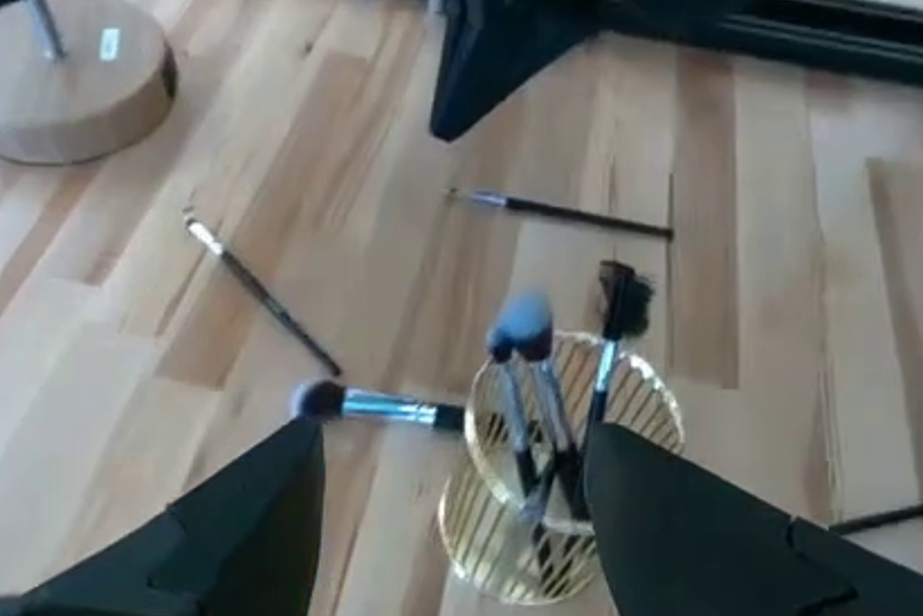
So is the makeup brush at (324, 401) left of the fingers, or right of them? Left
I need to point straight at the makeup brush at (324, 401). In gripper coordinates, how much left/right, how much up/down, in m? 0.050 m to the left, then 0.101 m down
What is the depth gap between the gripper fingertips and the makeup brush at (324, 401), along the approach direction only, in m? 0.234 m
